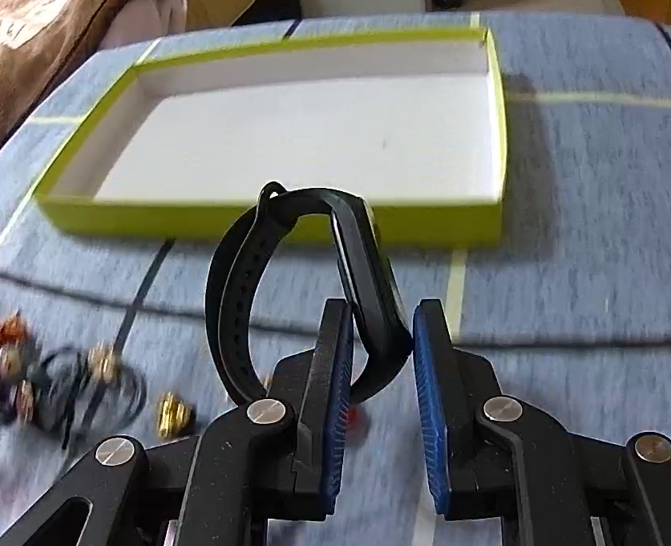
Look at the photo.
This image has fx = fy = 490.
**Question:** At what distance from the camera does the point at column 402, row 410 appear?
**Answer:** ~7.2 in

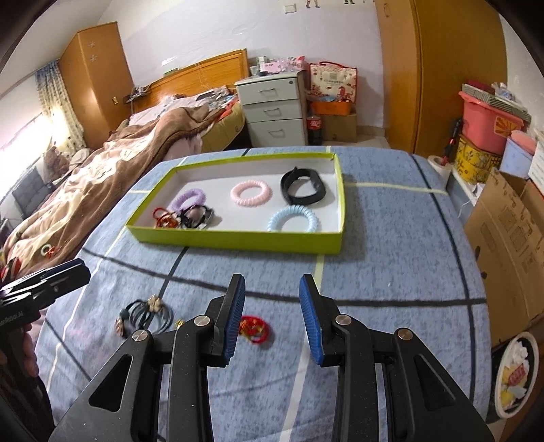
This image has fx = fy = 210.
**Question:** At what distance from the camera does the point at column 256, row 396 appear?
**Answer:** ~4.6 in

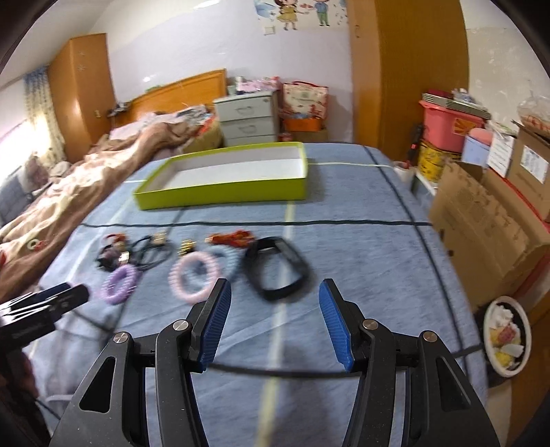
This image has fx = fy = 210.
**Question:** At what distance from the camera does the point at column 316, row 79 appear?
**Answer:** ~54.3 in

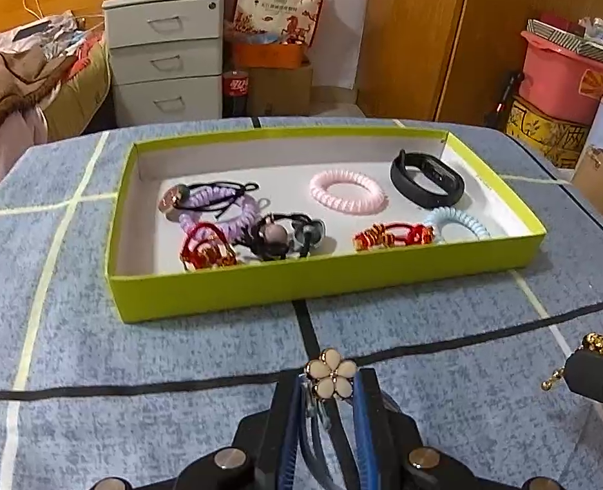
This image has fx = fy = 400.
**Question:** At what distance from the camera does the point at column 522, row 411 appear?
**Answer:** ~6.6 in

